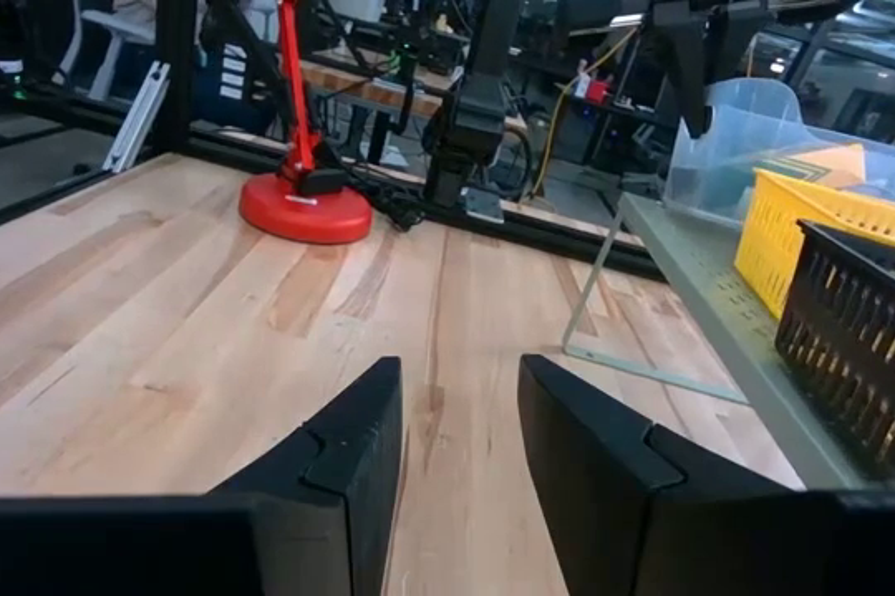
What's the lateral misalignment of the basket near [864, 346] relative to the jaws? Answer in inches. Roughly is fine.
5 right

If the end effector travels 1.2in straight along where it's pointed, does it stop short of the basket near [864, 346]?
yes

